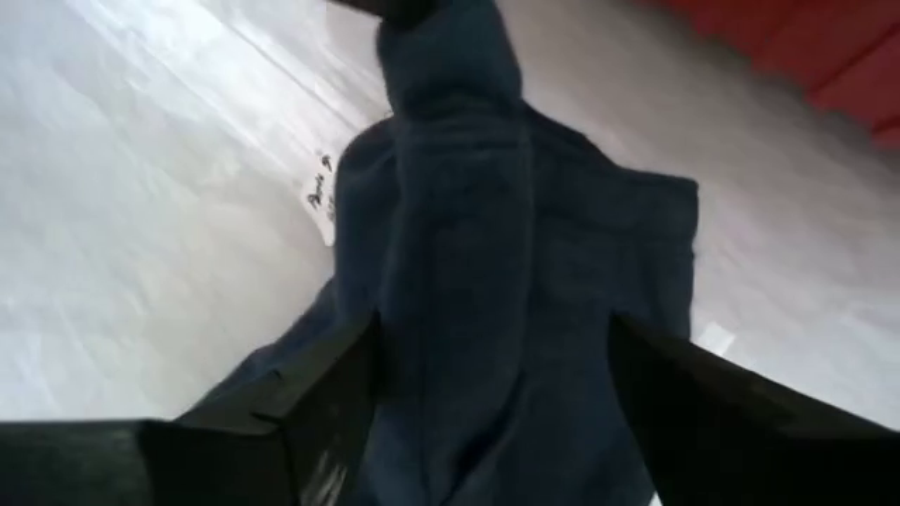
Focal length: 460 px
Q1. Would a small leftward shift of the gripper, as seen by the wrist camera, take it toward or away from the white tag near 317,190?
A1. toward

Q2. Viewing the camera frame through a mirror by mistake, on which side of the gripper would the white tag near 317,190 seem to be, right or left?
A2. right

